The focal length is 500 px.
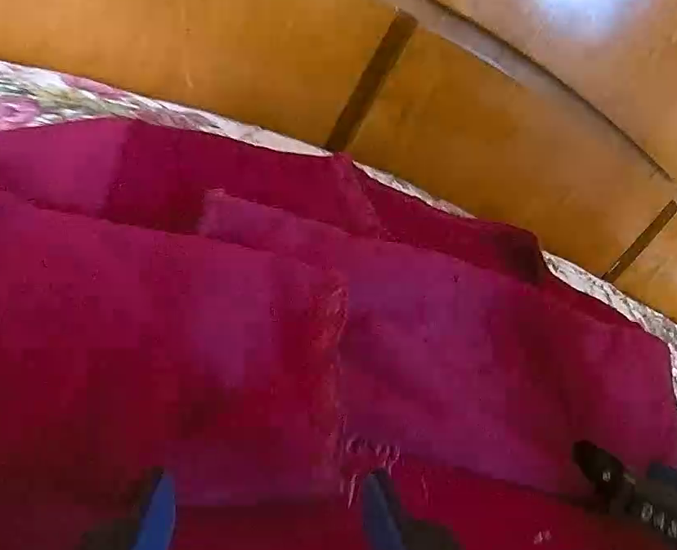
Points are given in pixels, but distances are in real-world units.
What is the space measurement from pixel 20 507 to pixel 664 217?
0.635 metres

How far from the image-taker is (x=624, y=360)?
0.299 metres

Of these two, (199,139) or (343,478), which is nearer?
(343,478)

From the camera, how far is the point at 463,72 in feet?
1.305

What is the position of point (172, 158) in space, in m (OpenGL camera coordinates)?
(-0.078, 0.058, -0.232)

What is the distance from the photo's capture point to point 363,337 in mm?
207

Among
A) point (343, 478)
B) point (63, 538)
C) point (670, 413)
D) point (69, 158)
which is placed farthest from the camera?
point (670, 413)

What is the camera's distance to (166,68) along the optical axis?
0.371m

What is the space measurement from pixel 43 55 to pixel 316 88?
23.1 centimetres

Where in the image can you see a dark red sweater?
[138,336]

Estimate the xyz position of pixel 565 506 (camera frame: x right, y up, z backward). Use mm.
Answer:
(112, -104, -205)

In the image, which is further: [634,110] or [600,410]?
[634,110]

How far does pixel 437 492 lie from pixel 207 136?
20.6cm

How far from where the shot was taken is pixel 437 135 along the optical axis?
436 mm

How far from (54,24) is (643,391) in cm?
52.0

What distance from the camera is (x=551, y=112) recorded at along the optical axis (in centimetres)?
42.4

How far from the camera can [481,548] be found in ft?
0.545

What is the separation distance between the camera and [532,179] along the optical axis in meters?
0.470
